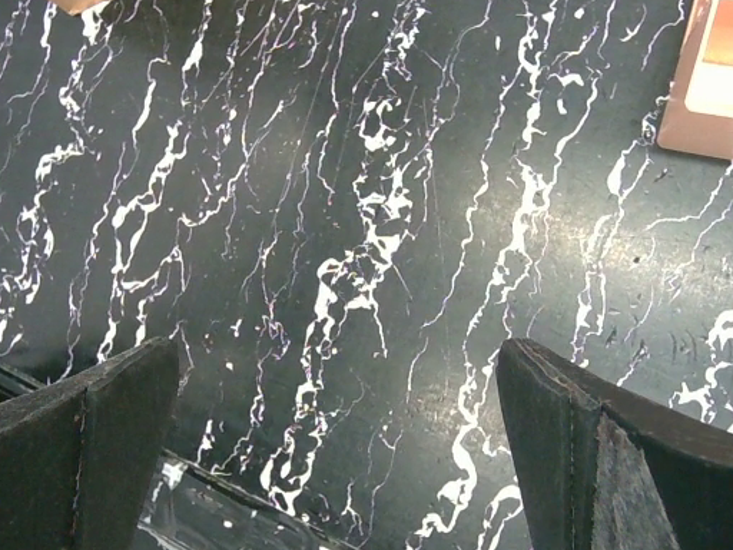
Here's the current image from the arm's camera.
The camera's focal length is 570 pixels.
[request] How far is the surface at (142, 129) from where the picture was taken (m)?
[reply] That's 0.519 meters.
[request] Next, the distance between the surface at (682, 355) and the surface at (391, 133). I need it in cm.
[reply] It's about 26.5 centimeters.
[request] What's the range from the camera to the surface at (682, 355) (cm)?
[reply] The depth is 38.0 centimeters.
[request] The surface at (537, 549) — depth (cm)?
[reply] 11.9 centimeters or so.
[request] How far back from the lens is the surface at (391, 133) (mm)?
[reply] The depth is 446 millimeters.
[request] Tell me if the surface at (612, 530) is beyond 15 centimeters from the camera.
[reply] nope
